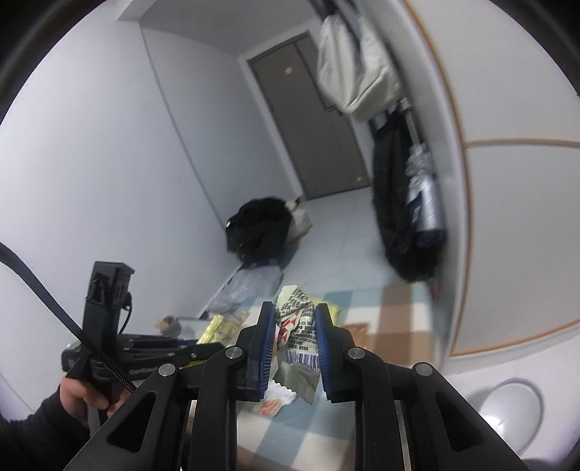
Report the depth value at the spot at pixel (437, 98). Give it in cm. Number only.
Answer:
22
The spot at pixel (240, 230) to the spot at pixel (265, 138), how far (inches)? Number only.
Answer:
57
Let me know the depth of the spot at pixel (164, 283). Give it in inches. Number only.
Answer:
43
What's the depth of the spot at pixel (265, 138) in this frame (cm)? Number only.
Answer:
227
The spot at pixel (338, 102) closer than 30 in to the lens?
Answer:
Yes.
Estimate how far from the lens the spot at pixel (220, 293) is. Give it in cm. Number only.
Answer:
128
